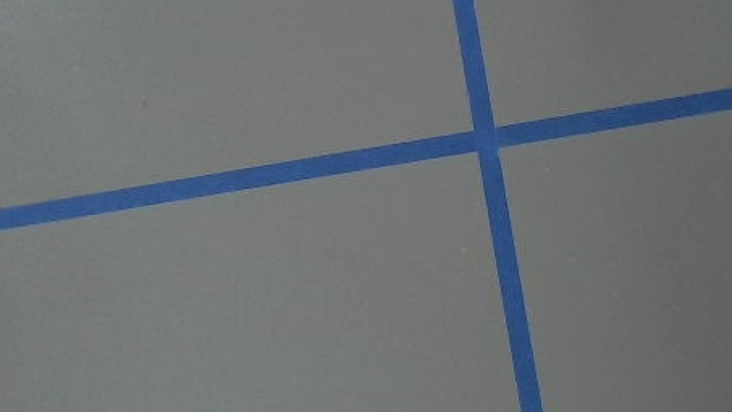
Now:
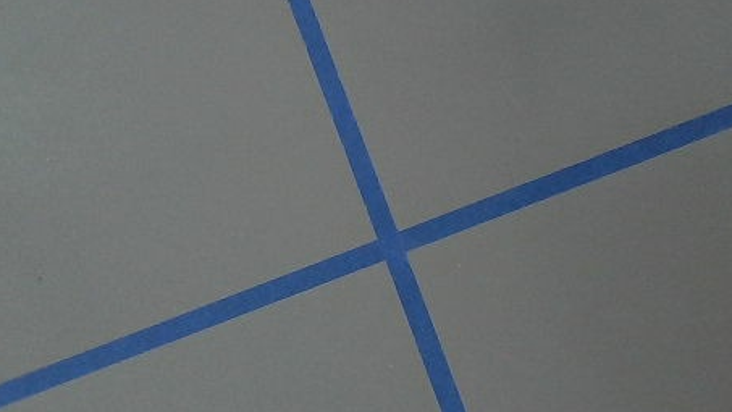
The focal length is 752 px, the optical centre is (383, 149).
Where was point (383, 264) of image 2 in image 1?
[475, 154]
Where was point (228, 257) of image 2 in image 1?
[329, 118]
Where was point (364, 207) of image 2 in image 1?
[467, 97]
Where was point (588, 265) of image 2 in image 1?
[669, 195]
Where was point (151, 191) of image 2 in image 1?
[265, 40]
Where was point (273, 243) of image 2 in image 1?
[374, 113]
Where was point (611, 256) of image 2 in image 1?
[692, 190]
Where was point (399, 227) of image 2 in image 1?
[497, 123]
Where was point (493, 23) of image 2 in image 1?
out of view
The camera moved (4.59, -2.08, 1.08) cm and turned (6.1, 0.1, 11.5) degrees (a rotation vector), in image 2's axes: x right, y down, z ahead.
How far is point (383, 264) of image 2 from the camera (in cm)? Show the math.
Match in image 1: (475, 154)
Lens distortion: small
Without the rotation = (475, 154) rotated by (-6.1, -0.1, -11.5) degrees = (481, 215)
Parallax in x = 481 − 383 = 98 px
Pixels from centre = 481 − 383 = 98 px
Depth = (focal length × move right − pixels from centre × move ahead) / parallax = (752 × 4.59 − 98 × 1.08) / 98 = (3451.68 − 105.84) / 98 = 3345.84 / 98 = 34.1 cm
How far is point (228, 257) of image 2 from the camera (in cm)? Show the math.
Match in image 1: (329, 118)
Lens distortion: small
Without the rotation = (329, 118) rotated by (-6.1, -0.1, -11.5) degrees = (330, 209)
Parallax in x = 330 − 228 = 102 px
Pixels from centre = 330 − 383 = -53 px
Depth = (focal length × move right − pixels from centre × move ahead) / parallax = (752 × 4.59 − (-53) × 1.08) / 102 = (3451.68 − (-57.24)) / 102 = 3508.92 / 102 = 34.4 cm
